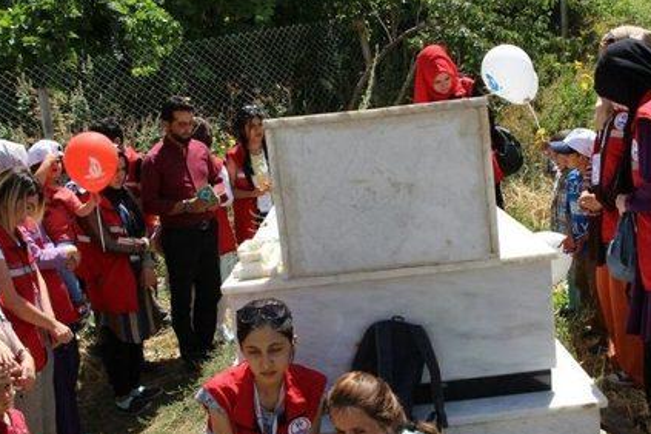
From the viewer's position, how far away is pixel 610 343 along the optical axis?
16.3 feet

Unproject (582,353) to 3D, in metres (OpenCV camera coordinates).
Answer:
(1.47, 0.78, 5.06)

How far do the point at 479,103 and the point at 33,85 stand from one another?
660cm

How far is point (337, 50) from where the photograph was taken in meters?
11.1

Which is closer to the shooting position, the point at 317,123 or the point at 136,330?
the point at 317,123

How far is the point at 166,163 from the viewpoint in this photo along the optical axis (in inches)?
226

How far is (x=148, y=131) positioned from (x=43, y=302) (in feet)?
16.4

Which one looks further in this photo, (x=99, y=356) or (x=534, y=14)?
(x=534, y=14)

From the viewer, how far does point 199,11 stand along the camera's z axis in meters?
10.9

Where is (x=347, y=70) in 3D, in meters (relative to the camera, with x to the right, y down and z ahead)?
(0.27, -1.84, 11.31)

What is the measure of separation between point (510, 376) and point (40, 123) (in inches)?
240

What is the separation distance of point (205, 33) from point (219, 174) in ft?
18.0

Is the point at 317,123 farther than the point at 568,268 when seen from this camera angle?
No

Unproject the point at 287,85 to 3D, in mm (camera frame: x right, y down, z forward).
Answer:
(-454, -1558, 10704)

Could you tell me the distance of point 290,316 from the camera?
3557mm

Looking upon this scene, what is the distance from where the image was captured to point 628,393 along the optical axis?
447cm

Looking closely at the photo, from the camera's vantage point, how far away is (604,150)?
4254mm

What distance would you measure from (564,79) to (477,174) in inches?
250

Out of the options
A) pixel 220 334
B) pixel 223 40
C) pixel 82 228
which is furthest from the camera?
pixel 223 40

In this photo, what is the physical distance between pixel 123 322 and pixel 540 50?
6934 millimetres

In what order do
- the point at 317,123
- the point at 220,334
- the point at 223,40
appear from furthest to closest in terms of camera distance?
the point at 223,40 → the point at 220,334 → the point at 317,123

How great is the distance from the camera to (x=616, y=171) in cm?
419

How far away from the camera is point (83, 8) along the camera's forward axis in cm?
1004
